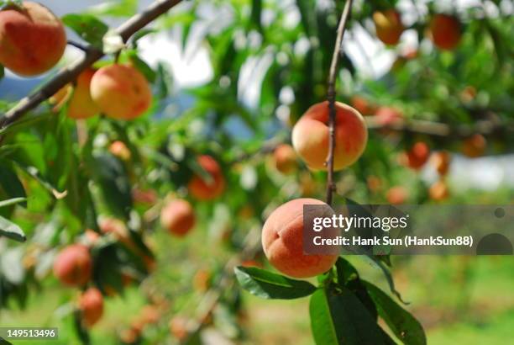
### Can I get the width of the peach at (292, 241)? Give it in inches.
roughly 2.6in

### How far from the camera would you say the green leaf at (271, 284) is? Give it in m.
Somewhere near 0.811m.

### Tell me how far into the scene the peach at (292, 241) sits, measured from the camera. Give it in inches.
About 30.8in.

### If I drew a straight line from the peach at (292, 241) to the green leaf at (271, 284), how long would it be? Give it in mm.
Around 53mm.

